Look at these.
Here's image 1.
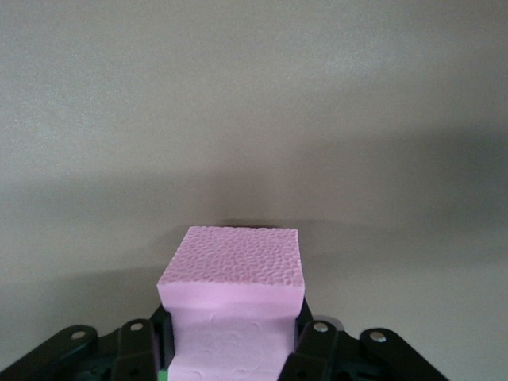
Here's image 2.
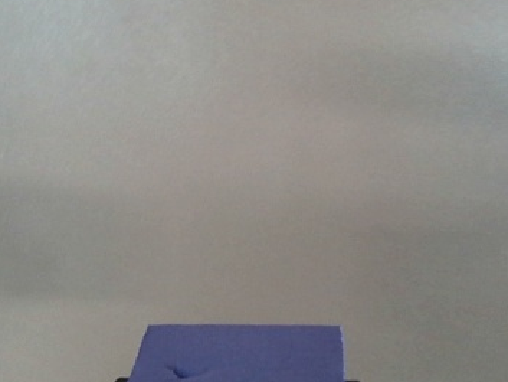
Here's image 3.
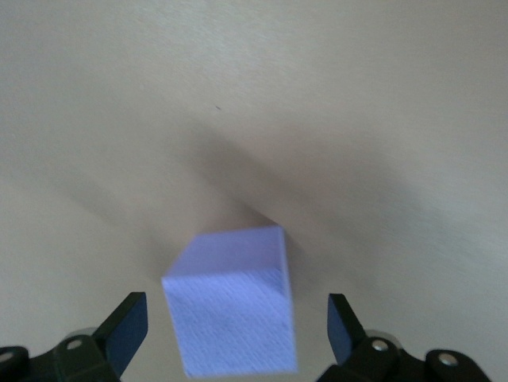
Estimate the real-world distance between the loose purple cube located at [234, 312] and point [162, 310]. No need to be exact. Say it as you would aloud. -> Ninety-six millimetres.
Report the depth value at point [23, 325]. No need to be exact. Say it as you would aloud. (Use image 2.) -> Three hundred fifty-three millimetres.
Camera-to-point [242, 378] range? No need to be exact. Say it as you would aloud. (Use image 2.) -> One hundred thirty-eight millimetres.
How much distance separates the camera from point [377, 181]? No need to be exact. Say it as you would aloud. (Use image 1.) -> One hundred ninety-three millimetres.
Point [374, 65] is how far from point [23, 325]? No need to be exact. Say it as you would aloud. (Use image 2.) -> Two hundred sixty-seven millimetres.
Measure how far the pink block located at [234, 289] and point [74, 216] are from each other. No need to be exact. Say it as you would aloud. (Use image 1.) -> One hundred thirty-four millimetres.
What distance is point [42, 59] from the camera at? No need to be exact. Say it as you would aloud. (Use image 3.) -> One hundred eighty-seven millimetres.
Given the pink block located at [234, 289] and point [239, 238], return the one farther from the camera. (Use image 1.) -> Point [239, 238].
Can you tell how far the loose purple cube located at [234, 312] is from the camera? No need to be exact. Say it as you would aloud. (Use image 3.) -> One hundred fifty-five millimetres.
